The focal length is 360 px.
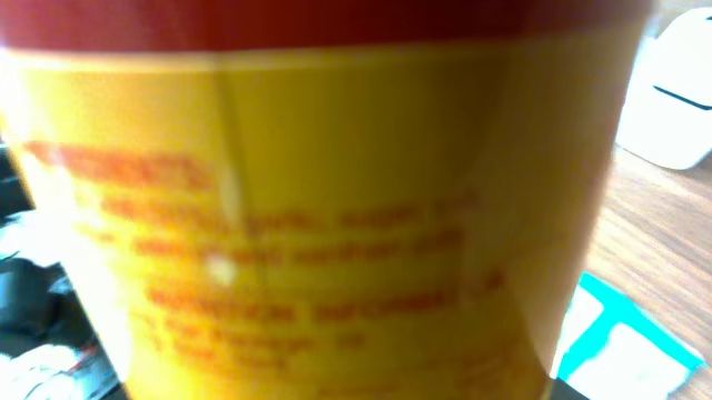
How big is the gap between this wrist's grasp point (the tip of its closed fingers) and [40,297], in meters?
0.428

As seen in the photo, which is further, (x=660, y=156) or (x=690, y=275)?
(x=660, y=156)

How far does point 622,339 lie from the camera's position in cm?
31.7

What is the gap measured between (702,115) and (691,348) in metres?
0.206

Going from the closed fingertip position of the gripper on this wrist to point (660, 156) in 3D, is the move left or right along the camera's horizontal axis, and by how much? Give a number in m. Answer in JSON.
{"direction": "right", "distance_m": 0.317}

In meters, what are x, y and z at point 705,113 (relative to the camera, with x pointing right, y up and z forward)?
(0.320, 0.077, 0.324)

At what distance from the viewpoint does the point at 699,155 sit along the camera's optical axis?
1.106ft

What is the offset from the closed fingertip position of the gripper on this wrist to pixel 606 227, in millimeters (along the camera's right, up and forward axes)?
(258, 6, 268)

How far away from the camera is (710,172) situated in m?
0.359

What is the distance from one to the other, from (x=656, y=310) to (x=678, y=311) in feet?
0.050

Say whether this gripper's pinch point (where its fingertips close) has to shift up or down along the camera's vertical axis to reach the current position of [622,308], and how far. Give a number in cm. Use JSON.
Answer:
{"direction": "down", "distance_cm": 6.5}

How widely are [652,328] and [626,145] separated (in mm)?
192

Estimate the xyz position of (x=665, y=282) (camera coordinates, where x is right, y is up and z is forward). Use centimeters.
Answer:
(28.7, -7.7, 32.7)

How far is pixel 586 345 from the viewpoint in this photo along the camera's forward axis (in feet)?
1.052

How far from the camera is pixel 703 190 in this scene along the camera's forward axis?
35.3 cm

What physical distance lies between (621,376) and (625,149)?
0.235m

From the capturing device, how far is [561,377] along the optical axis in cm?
31.3

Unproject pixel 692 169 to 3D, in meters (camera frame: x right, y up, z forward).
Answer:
(0.347, 0.030, 0.365)

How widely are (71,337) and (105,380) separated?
0.067m

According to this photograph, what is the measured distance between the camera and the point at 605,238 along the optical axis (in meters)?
0.359

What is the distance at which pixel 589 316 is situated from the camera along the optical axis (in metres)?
0.331

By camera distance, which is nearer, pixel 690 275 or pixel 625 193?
pixel 690 275

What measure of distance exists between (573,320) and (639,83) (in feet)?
0.797

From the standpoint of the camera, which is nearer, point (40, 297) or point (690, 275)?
point (690, 275)

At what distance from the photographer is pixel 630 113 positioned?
36.4cm
